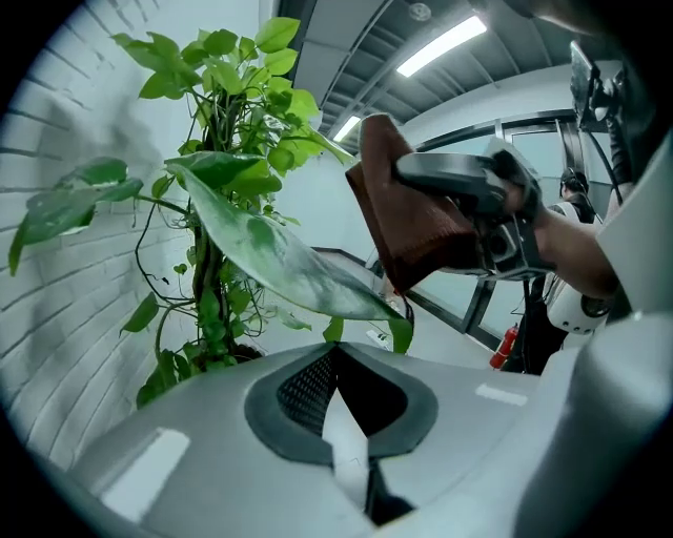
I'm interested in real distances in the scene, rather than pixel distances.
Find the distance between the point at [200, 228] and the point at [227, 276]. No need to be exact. 6 inches.
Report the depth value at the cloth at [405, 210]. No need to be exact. 4 inches.
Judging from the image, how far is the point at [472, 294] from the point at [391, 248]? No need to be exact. 87 inches.
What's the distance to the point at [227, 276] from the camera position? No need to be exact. 15 inches.
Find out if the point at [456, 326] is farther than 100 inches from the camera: No.
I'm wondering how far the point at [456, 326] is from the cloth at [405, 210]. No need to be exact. 91 inches.
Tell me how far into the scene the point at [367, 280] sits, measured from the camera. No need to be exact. 113 inches.
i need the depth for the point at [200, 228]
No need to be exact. 13 inches.
